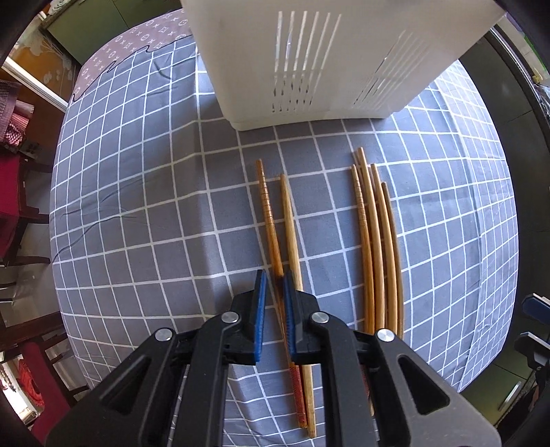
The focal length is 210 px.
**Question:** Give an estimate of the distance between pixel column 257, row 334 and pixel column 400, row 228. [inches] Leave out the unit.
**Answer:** 5.0

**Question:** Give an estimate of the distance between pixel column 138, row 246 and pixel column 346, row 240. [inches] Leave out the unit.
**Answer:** 5.9

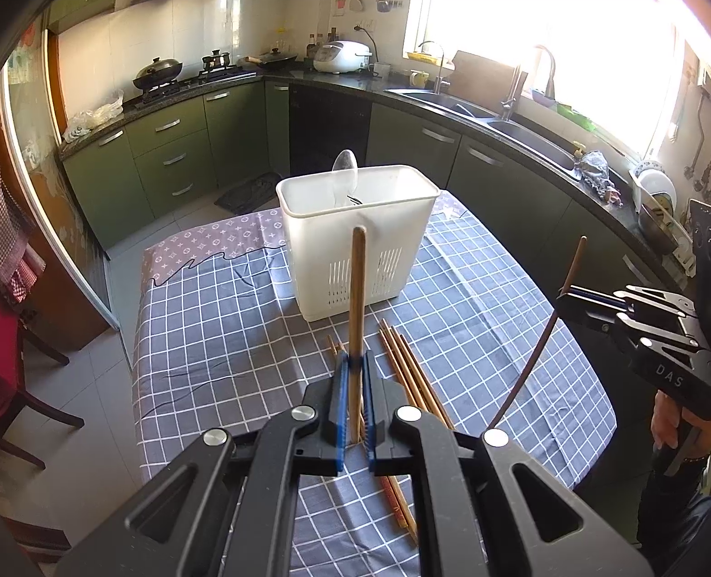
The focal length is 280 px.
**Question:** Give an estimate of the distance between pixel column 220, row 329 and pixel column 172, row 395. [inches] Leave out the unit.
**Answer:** 4.0

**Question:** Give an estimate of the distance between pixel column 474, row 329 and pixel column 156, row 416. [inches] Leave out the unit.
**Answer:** 16.0

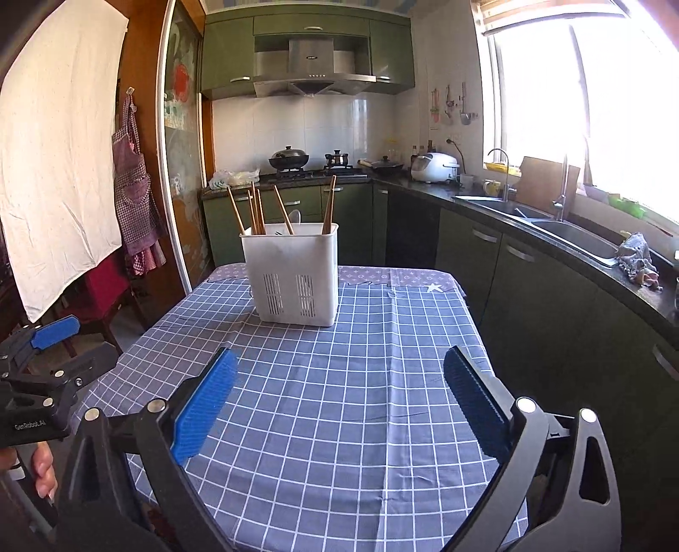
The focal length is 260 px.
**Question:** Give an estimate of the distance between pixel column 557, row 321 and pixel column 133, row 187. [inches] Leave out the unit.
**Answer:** 72.0

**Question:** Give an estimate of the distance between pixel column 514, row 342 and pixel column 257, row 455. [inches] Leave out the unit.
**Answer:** 34.7

